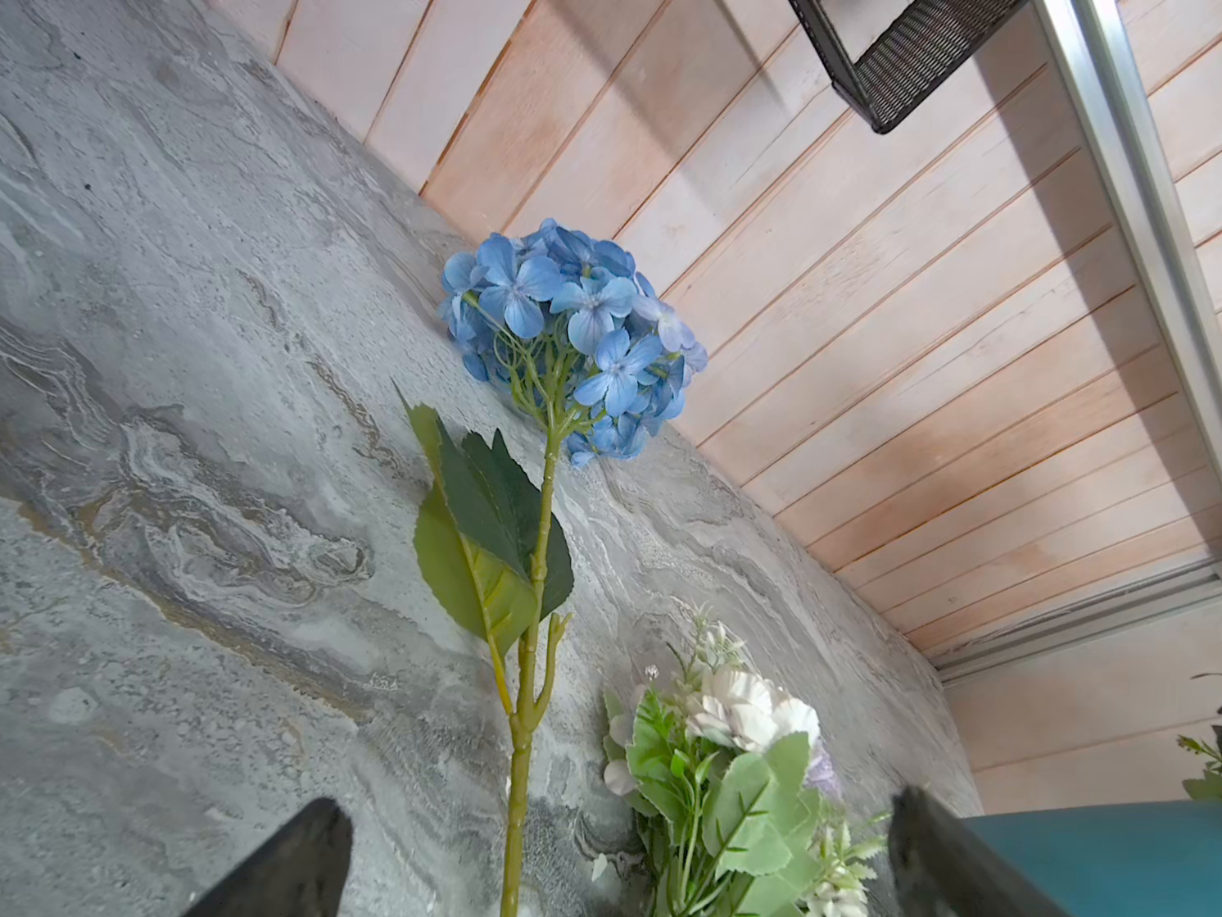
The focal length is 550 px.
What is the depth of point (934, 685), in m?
0.760
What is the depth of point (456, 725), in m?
0.251
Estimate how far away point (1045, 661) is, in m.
0.761
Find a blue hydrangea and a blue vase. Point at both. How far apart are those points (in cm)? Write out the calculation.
Blue hydrangea: pixel (562, 325), depth: about 29.2 cm
Blue vase: pixel (1151, 872), depth: about 39.1 cm
Gap across the image: about 52.9 cm
Depth gap = 39.1 - 29.2 = 9.9 cm
Total distance = sqrt(gap across the image^2 + depth gap^2) = sqrt(52.9^2 + 9.9^2) = 53.8 cm
